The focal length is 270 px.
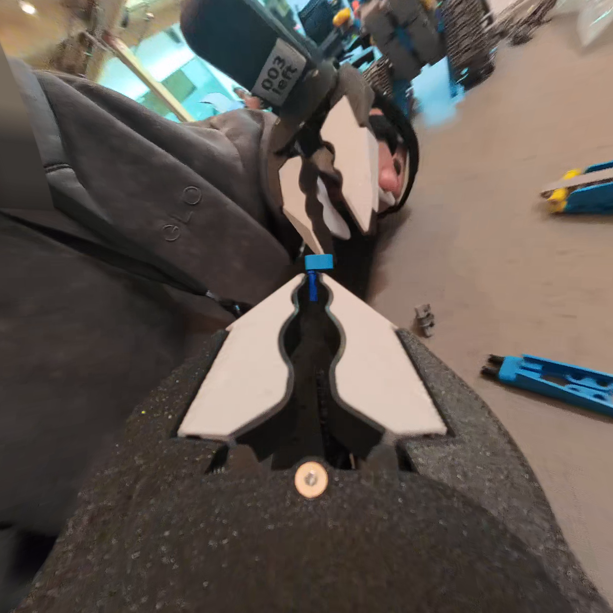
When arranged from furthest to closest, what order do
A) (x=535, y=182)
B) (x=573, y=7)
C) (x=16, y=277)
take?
(x=573, y=7) → (x=16, y=277) → (x=535, y=182)

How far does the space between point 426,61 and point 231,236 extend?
351 millimetres

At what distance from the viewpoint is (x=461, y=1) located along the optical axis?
0.995ft

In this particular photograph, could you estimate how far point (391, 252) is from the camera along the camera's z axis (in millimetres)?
265

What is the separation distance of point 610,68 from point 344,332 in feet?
1.083

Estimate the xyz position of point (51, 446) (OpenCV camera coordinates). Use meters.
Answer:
(-0.187, 0.103, 0.211)

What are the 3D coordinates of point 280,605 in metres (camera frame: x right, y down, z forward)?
(-0.003, 0.041, 0.039)

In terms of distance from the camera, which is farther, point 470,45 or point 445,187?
point 470,45

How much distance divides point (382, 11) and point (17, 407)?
1.678 ft

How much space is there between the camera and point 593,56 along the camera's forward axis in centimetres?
23.0

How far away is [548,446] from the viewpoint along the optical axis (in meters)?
0.120

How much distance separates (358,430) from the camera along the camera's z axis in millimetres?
68

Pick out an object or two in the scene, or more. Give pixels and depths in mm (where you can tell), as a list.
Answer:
- small light blue connector (318, 261): 147 mm
- blue beam assembly (561, 384): 128 mm
- dark blue pin (312, 290)

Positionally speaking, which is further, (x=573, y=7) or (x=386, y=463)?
(x=573, y=7)

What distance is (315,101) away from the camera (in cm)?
19.0

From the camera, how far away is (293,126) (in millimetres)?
204

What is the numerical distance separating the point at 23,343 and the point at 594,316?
1.228 ft

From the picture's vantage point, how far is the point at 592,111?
7.93 inches
